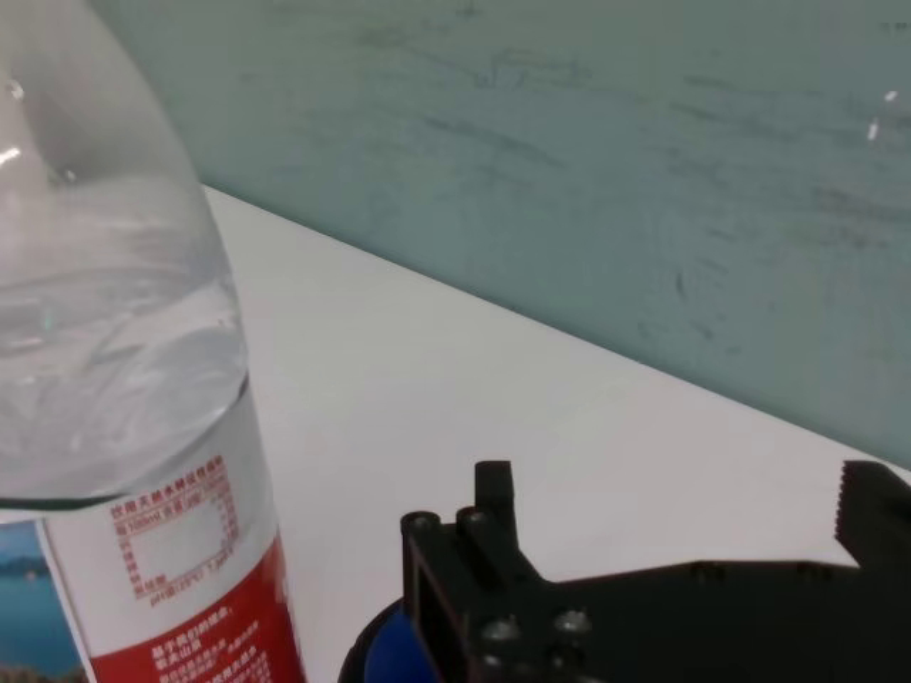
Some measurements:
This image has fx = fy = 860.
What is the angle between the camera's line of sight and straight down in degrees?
64 degrees

